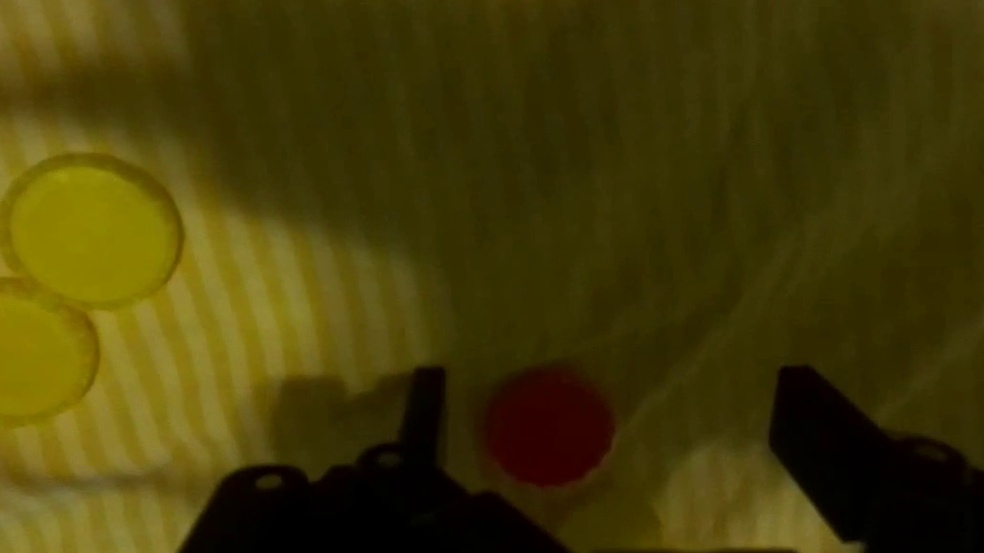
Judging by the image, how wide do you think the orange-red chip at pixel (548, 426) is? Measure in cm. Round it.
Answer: 3cm
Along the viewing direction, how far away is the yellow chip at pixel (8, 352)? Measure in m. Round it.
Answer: Around 0.14m.
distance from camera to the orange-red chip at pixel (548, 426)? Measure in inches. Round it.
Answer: Somewhere near 7in.
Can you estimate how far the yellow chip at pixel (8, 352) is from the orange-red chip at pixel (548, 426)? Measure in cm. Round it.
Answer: Roughly 12cm.
